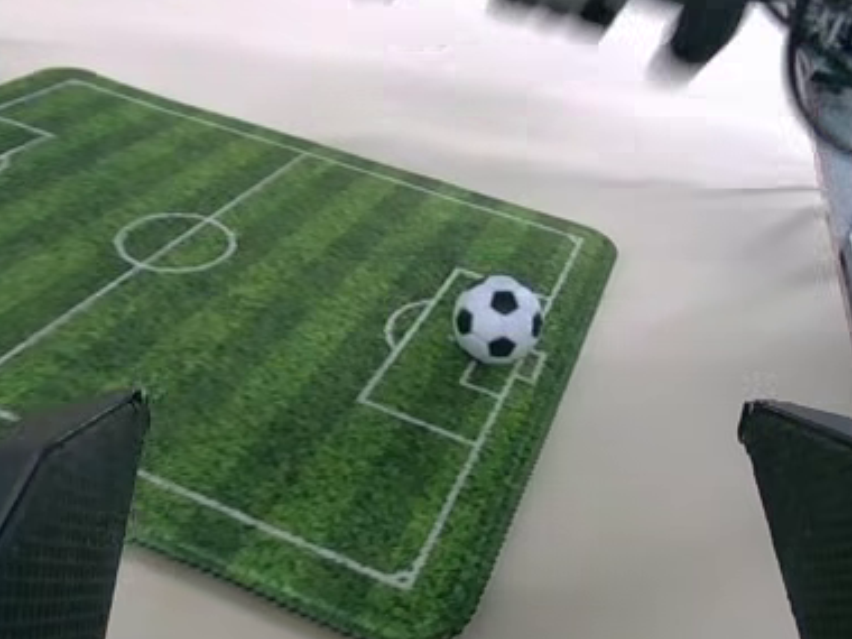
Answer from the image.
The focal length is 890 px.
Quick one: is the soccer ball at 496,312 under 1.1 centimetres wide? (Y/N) N
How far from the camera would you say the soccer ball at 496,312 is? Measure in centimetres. 22
